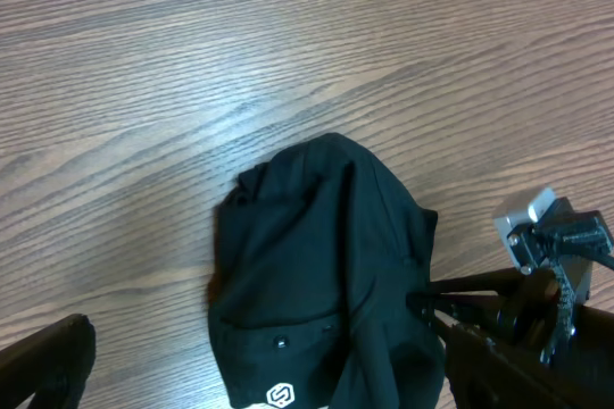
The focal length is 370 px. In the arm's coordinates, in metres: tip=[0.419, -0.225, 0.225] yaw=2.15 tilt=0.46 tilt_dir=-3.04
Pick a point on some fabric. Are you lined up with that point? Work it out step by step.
Fabric: pixel (325, 227)
Where the gripper would land: (212, 231)
Error right in the picture ≈ 0.079 m
Error up in the picture ≈ 0.008 m
Picture right, in the arm's axes = (cos(yaw), sin(yaw)) = (cos(2.15), sin(2.15)) = (-0.547, 0.837)
Picture up, in the arm's axes = (-sin(yaw), cos(yaw)) = (-0.837, -0.547)
Move = error right * picture right + error up * picture up = 0.079 * (-0.547, 0.837) + 0.008 * (-0.837, -0.547) = (-0.050, 0.062) m
Goal = tip + move = (0.419, -0.225) + (-0.050, 0.062) = (0.369, -0.163) m
Length of the move = sqrt((-0.050)^2 + 0.062^2) = 0.080 m
Lined up (within 0.02 m)? 0.080 >= 0.02, so no
